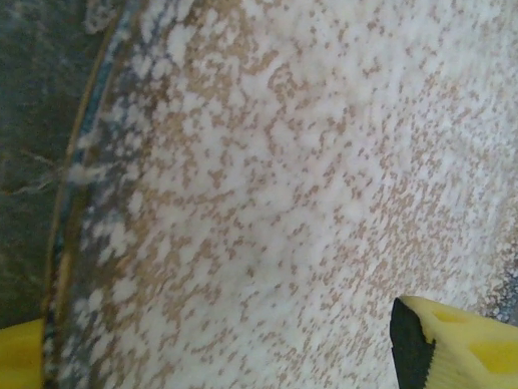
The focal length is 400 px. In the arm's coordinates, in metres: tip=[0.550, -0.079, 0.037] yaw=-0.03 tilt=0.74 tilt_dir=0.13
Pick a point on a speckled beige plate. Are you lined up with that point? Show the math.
Speckled beige plate: at (322, 131)
Spot straight below the gripper: (255, 313)
Error right in the image ~ 0.022 m
Error up in the image ~ 0.041 m
Image right, in the arm's axes = (cos(yaw), sin(yaw)) = (cos(-0.03), sin(-0.03)) = (1.000, -0.030)
Image up, in the arm's axes = (-sin(yaw), cos(yaw)) = (0.030, 1.000)
Move = error right * image right + error up * image up = 0.022 * (1.000, -0.030) + 0.041 * (0.030, 1.000) = (0.023, 0.040) m
Target = tip + move = (0.550, -0.079) + (0.023, 0.040) = (0.573, -0.039) m
Distance to move = sqrt(0.023**2 + 0.040**2) = 0.046 m
Lined up (within 0.02 m)? 0.046 >= 0.02, so no
